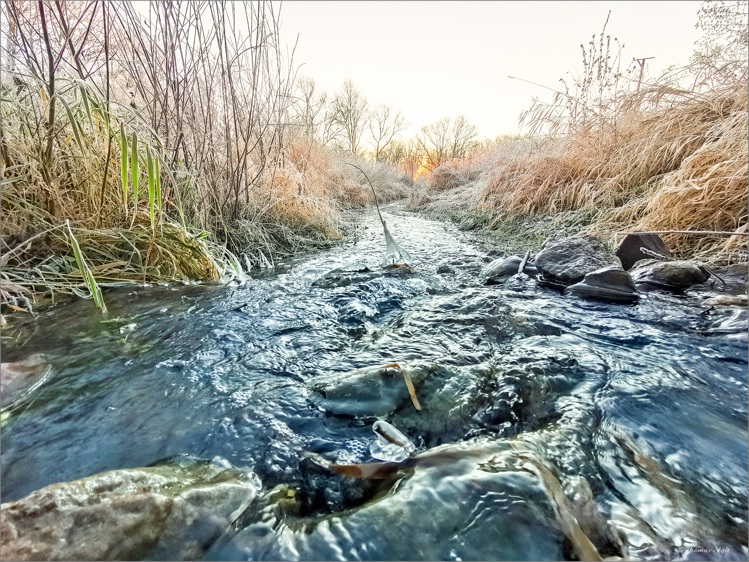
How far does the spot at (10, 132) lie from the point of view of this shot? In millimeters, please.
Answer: 967 millimeters.
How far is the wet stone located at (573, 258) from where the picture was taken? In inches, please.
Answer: 53.4 inches.
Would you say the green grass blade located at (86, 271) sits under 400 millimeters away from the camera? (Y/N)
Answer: N.
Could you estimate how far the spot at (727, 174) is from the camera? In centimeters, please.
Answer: 132.2 centimeters.
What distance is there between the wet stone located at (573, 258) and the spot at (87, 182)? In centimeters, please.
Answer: 153.8 centimeters.
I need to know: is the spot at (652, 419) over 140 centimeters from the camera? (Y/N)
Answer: N.
